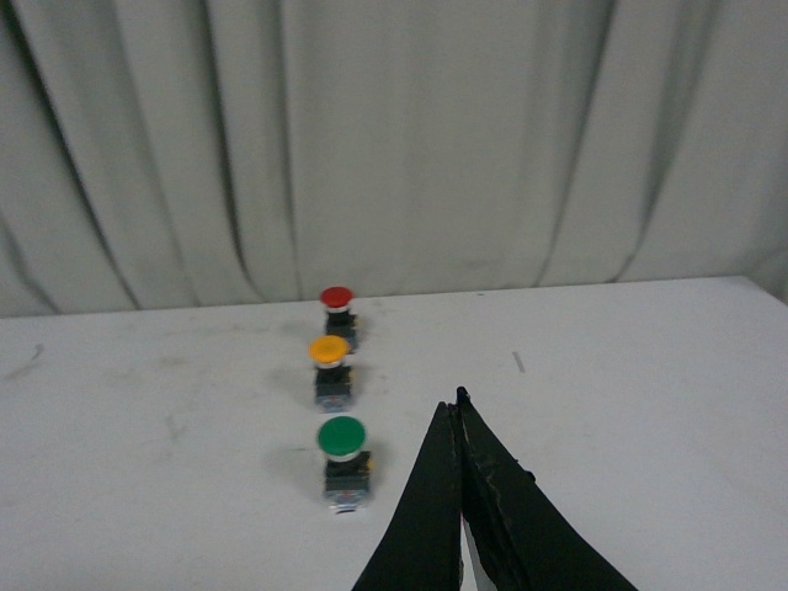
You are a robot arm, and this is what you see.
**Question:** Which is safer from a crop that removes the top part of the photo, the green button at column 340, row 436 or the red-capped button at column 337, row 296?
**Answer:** the green button

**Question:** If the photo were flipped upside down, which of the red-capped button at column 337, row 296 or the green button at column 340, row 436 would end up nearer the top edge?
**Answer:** the green button

